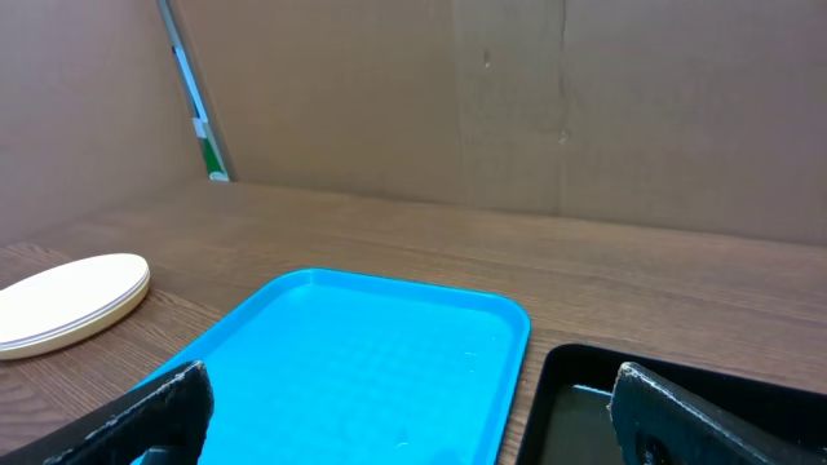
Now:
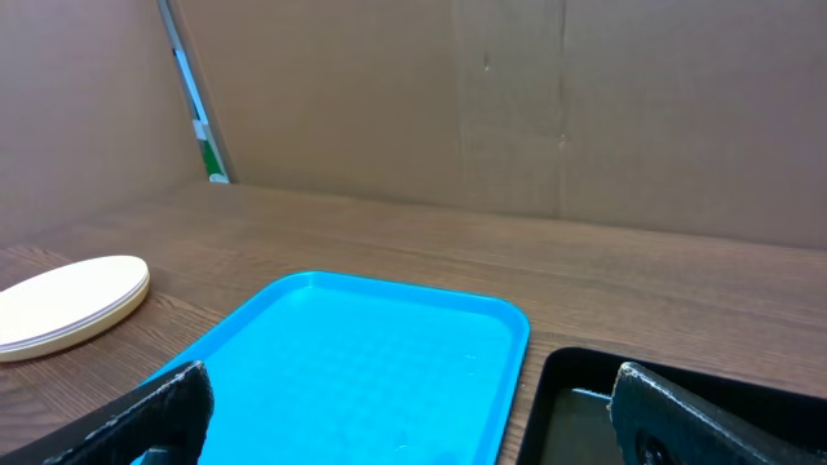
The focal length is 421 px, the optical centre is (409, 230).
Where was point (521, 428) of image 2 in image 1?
[521, 425]
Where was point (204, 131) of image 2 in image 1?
[204, 129]
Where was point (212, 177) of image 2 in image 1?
[212, 175]
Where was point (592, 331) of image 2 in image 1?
[593, 328]
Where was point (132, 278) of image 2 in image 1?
[132, 276]
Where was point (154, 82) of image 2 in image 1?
[154, 80]
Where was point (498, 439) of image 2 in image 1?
[498, 437]
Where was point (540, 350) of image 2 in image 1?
[541, 347]
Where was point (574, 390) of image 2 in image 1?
[575, 387]
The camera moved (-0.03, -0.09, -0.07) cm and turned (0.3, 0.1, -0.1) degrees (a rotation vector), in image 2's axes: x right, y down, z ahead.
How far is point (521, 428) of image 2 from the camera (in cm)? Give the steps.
Same point in image 1: (521, 425)
Lens distortion: small
With the camera's turn undone = (521, 425) rotated by (-0.3, -0.1, 0.1) degrees = (520, 428)
Parallax in x = 520 - 521 = -1 px, too small to triangulate
Estimated depth ≈ 30.1 cm
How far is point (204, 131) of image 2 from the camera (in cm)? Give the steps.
Same point in image 1: (204, 129)
Lens distortion: small
With the camera's turn undone = (204, 129) rotated by (-0.3, -0.1, 0.1) degrees = (204, 131)
Parallax in x = 204 - 204 = 0 px, too small to triangulate
Estimated depth ≈ 100.8 cm
